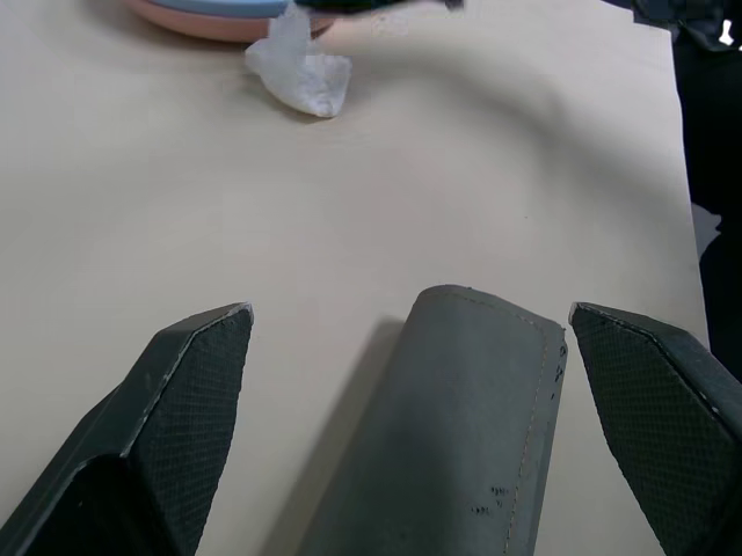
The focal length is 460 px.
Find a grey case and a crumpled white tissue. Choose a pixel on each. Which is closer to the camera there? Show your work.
Grey case: at (463, 430), depth ~ 13.5 cm
Crumpled white tissue: at (299, 72), depth ~ 27.4 cm
Comparison: 13.5 < 27.4
Closer to the camera: grey case
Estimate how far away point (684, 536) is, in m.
0.065
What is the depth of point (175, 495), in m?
0.064
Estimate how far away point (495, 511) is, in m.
0.119
